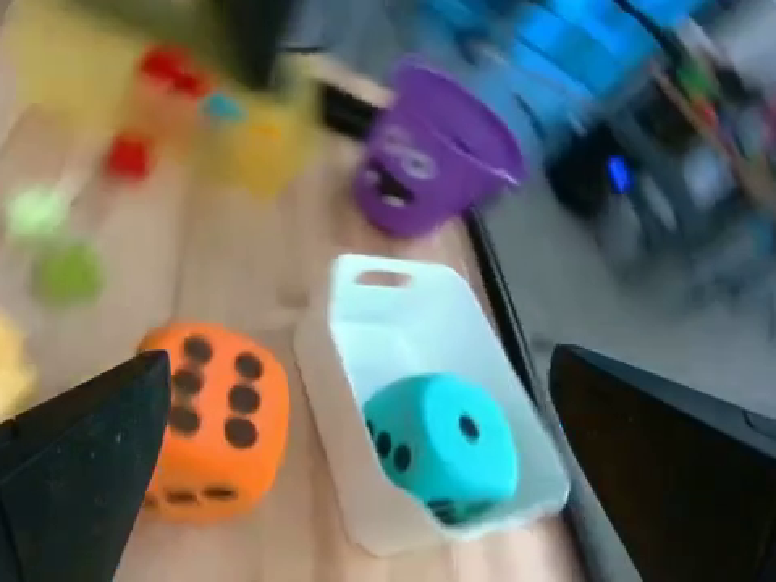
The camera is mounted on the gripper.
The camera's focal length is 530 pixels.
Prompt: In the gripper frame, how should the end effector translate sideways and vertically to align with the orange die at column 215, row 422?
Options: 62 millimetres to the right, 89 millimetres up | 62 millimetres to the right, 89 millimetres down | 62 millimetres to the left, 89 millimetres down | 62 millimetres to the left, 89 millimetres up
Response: 62 millimetres to the left, 89 millimetres down

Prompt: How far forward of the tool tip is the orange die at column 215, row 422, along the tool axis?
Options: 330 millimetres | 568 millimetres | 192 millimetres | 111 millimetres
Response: 111 millimetres

